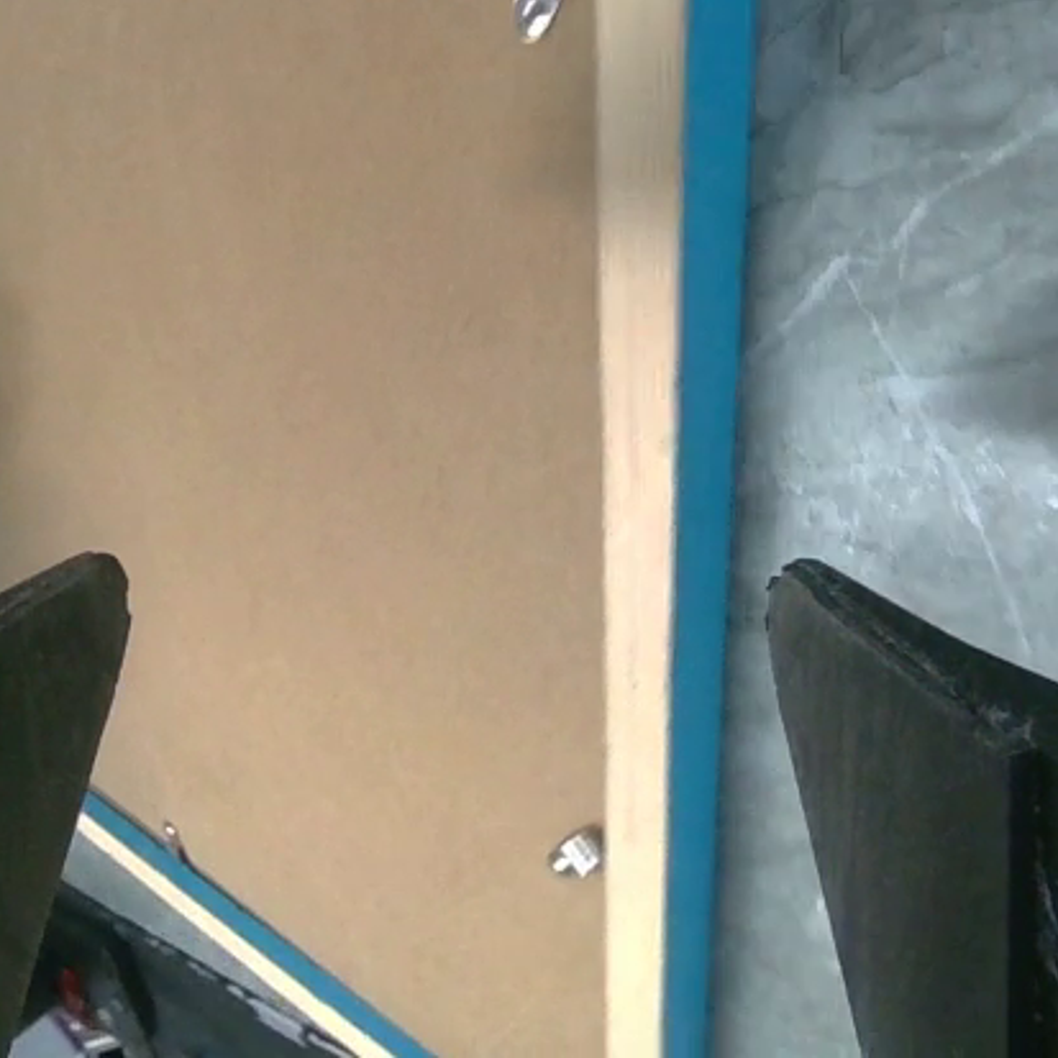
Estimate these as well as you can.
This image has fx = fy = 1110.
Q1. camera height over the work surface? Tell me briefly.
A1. The lens's height over the work surface is 6.3 in.

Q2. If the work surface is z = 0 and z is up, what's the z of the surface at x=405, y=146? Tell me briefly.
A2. The surface at x=405, y=146 is 0.0 in above the work surface.

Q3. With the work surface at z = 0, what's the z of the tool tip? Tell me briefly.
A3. To bring its tips level with the work surface, the hand must descend 2.5 in.

